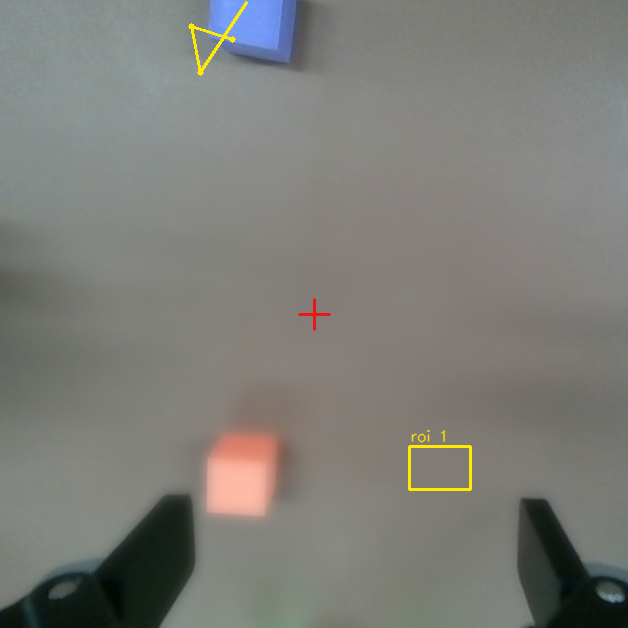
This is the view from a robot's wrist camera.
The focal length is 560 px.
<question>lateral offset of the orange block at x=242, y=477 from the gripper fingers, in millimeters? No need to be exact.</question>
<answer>It's 145mm left.</answer>
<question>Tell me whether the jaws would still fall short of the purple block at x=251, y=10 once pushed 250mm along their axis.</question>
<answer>yes</answer>
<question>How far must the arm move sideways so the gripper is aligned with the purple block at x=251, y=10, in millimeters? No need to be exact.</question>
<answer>Maybe 109mm left.</answer>
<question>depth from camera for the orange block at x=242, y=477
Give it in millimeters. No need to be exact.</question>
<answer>The orange block at x=242, y=477 sits about 563mm away.</answer>
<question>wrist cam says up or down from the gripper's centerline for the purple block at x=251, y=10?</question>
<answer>Up, in its own frame.</answer>
